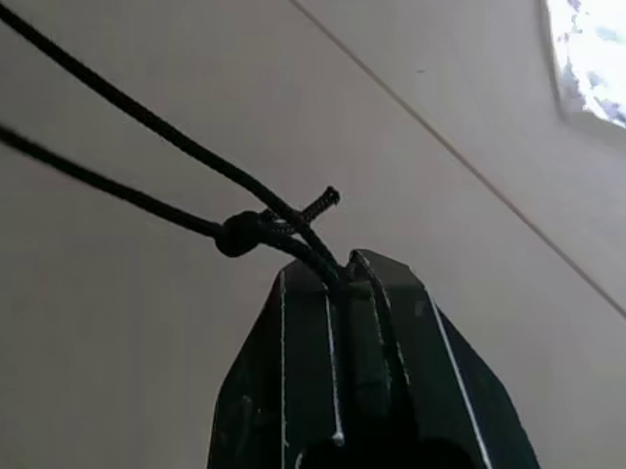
From the viewpoint of this photo, the spot at pixel (605, 86) is 35.2 centimeters away.
The distance from the camera to the spot at pixel (570, 97) is 33.2 centimeters.
The camera is separated from the spot at pixel (436, 63) by 29.5 centimeters.
In camera coordinates, the spot at pixel (405, 339) has a depth of 6.9 centimeters.
Of the spot at pixel (513, 276) and the spot at pixel (474, 361), the more remote from the camera is the spot at pixel (513, 276).
In camera coordinates, the spot at pixel (320, 86) has a depth of 25.0 centimeters.
